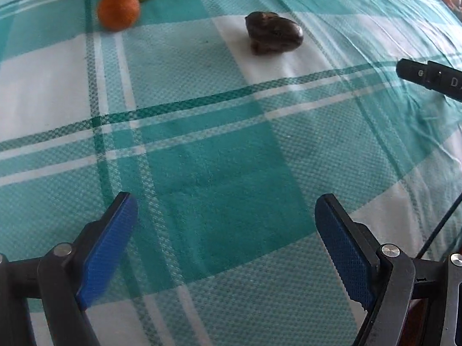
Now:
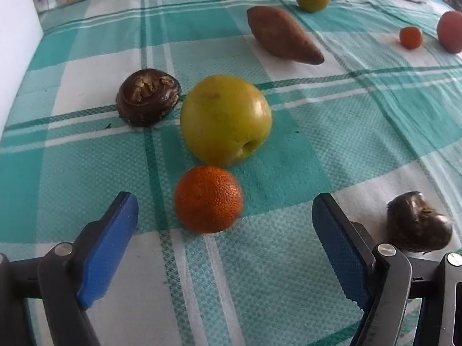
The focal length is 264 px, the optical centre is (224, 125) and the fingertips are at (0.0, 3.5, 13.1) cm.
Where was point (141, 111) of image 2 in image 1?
out of view
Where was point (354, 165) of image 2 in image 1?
[230, 7]
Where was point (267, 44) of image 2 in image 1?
out of view
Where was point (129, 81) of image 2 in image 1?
out of view
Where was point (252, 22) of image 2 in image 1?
out of view
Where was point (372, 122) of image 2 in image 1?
out of view
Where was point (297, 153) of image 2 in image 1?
out of view
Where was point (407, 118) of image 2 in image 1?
out of view
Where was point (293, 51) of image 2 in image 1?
out of view
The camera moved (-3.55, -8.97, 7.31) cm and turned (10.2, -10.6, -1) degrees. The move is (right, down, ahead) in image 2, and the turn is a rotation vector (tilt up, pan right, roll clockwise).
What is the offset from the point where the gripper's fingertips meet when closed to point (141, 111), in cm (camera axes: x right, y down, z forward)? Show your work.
In image 1: out of view, so can't triangulate
Depth ≈ 15.8 cm
Right of the camera = (x − centre x) × depth / focal length = (141 − 224) × 15.8 / 264 = -5.0 cm
Down from the camera = (y − centre y) × depth / focal length = (111 − 125) × 15.8 / 264 = -0.8 cm
From the fingertips = (right, down, depth) − fingertips = (-5.0, -0.8, 15.8) − (0.0, 3.5, 13.1) = (-5.0, -4.3, 2.7) cm
Between the fingers? no
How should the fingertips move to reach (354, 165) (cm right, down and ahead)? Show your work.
In image 1: (230, 7)
Lens distortion: too large to triangulate
Depth ≈ 15.3 cm
Right of the camera ≈ 8.3 cm
Down from the camera ≈ 2.6 cm
From the fingertips = (right, down, depth) − fingertips = (8.3, 2.6, 15.3) − (0.0, 3.5, 13.1) = (8.3, -0.9, 2.2) cm
Between the fingers? no
